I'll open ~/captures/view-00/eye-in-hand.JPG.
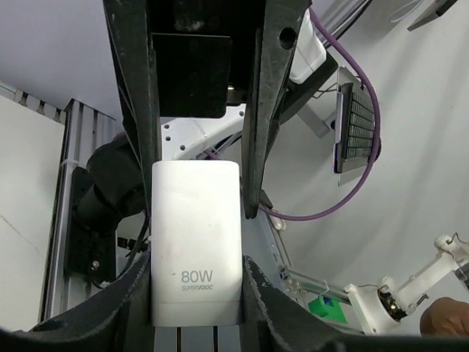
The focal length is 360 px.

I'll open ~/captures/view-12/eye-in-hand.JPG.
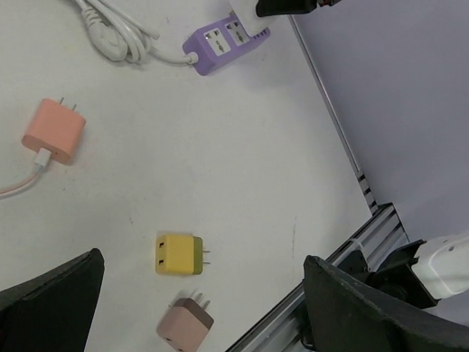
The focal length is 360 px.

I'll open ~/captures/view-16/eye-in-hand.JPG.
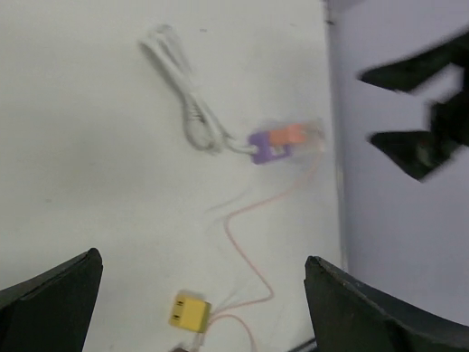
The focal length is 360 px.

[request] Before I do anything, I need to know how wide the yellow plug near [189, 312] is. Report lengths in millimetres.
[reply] approximately 50 millimetres
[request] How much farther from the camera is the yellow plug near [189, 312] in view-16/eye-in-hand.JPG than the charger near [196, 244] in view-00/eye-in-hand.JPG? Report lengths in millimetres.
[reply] 335 millimetres
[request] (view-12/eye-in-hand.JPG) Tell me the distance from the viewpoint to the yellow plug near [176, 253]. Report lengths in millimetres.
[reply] approximately 369 millimetres
